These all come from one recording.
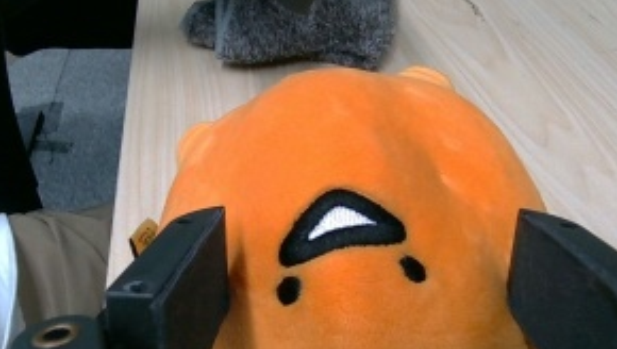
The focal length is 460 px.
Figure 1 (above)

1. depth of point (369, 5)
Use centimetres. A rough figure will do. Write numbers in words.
Thirty-one centimetres
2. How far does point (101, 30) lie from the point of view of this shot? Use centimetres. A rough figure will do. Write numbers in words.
One hundred twenty-six centimetres
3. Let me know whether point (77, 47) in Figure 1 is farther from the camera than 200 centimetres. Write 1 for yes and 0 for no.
0
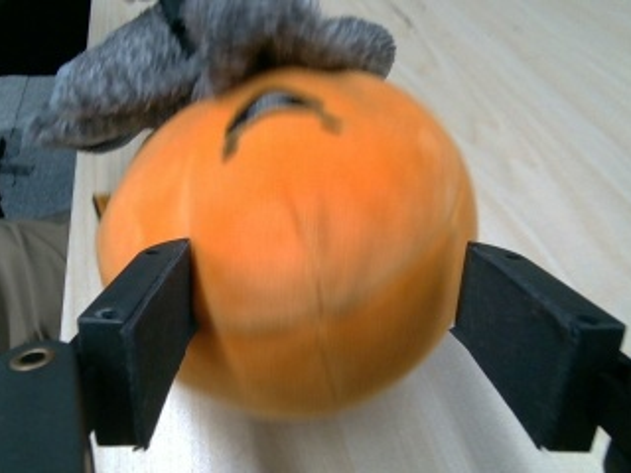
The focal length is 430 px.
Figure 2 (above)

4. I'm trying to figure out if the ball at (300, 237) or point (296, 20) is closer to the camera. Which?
The ball at (300, 237)
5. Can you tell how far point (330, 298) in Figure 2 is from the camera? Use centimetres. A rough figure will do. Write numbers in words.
Nine centimetres
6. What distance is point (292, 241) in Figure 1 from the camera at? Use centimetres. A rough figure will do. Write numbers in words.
Nine centimetres
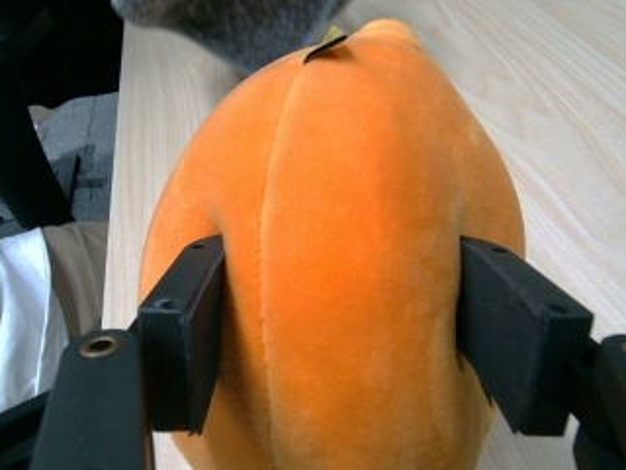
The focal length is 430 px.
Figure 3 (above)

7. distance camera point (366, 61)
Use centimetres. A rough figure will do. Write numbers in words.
Ten centimetres
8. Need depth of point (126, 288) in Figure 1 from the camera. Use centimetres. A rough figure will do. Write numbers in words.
Six centimetres
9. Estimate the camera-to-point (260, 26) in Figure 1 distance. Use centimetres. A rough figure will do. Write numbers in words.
Thirty-one centimetres
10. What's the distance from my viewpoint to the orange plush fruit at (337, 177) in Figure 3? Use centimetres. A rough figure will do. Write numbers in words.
Eight centimetres
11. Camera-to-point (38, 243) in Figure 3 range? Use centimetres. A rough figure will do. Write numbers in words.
Thirty-four centimetres
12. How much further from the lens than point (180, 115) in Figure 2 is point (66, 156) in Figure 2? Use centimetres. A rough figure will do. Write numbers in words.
One hundred seven centimetres
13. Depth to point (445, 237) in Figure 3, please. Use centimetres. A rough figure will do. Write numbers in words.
Nine centimetres
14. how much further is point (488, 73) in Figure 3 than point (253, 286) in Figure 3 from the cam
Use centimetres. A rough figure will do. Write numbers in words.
Nineteen centimetres
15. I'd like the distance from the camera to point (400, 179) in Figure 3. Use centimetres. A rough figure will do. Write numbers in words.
Eight centimetres
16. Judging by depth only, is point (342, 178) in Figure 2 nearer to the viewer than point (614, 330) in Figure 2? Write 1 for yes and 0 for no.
0
